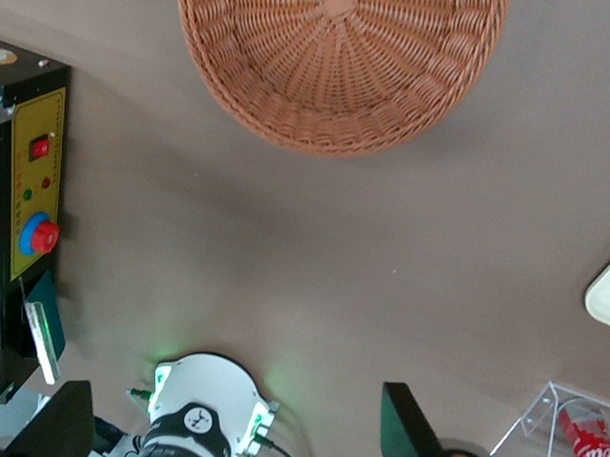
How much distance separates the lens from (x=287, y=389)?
2.457ft

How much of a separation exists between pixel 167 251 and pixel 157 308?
0.346ft

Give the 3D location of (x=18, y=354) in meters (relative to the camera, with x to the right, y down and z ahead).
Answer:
(-0.411, 0.180, 0.674)

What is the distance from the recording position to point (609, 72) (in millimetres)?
484

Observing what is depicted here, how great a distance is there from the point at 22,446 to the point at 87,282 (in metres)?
0.656

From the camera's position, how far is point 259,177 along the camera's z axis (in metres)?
0.591

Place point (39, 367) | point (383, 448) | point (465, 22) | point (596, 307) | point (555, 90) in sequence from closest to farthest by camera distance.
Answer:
point (383, 448) → point (465, 22) → point (555, 90) → point (596, 307) → point (39, 367)

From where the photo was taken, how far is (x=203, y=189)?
61.0 cm

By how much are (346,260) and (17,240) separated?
402 millimetres

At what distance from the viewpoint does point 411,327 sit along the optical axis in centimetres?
65.9

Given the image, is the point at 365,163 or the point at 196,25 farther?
the point at 365,163

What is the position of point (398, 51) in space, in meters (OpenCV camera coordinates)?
(0.091, -0.175, 0.489)

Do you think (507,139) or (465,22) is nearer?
(465,22)

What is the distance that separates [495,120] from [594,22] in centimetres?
11.7

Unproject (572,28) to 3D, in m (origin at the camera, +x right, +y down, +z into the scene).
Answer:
(0.249, -0.187, 0.471)

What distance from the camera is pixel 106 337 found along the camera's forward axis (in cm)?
76.1

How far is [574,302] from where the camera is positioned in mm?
604

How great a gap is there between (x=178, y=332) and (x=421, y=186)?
0.417 m

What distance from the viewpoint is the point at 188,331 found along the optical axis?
726 mm

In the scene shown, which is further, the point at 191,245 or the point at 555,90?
the point at 191,245

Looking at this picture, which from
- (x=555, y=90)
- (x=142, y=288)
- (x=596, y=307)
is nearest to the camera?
(x=555, y=90)

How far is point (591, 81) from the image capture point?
48.9cm

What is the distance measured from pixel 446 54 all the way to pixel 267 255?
12.58 inches
